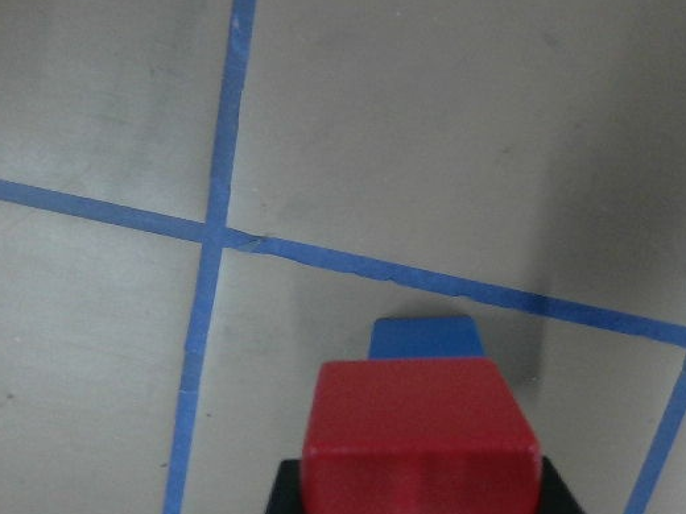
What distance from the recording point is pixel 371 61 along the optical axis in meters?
0.265

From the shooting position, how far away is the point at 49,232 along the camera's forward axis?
0.301 metres

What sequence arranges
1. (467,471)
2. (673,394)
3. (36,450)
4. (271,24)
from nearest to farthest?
1. (467,471)
2. (271,24)
3. (673,394)
4. (36,450)

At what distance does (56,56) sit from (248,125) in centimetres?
9.0

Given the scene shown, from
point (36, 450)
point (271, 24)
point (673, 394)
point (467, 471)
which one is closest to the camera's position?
point (467, 471)

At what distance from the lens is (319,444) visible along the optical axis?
4.93 inches

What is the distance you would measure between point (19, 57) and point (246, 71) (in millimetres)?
103

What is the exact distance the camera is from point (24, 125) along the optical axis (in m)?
0.288

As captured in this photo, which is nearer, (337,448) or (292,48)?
(337,448)

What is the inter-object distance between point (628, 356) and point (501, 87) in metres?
0.142

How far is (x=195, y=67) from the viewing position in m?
0.274

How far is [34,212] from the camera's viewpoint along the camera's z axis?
299 millimetres

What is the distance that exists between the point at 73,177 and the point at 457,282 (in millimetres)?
187

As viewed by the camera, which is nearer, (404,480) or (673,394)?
(404,480)

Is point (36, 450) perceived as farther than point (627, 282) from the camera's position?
Yes

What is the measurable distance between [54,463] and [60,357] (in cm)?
6.4

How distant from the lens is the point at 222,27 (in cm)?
26.8

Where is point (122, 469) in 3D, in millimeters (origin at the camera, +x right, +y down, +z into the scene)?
(-119, 115, 332)

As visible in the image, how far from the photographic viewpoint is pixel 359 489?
4.87 inches

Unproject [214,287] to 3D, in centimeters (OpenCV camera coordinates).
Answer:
(-6.2, 1.5, 30.0)

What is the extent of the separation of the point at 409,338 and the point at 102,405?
6.64 inches

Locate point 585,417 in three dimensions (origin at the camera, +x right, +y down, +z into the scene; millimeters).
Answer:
(121, 80, 297)

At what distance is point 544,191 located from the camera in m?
0.272
